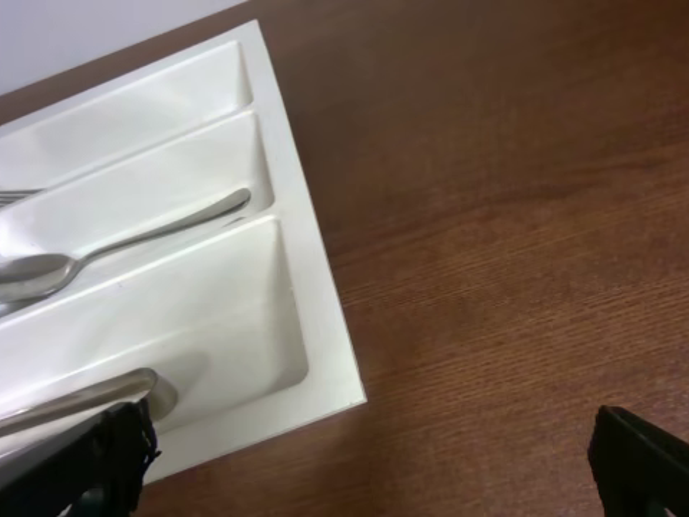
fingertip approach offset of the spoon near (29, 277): 200 mm
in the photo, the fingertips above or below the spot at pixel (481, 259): below
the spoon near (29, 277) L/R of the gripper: left
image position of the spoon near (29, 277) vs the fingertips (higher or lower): higher
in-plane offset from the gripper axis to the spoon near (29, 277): left: 224 mm, down: 69 mm
